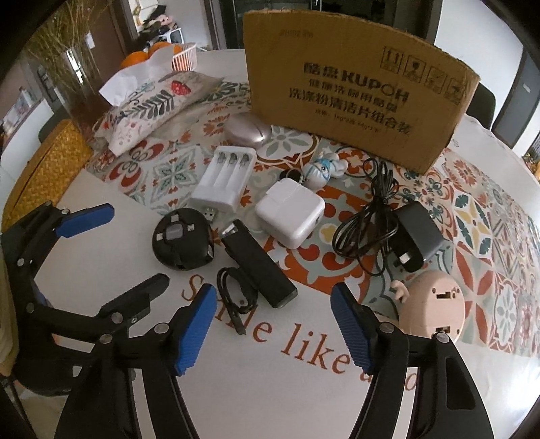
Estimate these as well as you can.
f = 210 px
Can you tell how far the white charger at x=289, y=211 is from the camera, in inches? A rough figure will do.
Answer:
6in
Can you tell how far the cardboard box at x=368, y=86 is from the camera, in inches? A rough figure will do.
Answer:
6in
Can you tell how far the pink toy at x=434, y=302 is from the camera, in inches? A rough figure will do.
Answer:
4in
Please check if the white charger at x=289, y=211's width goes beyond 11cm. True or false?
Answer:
False
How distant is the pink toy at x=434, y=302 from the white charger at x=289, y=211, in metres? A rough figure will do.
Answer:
0.13m
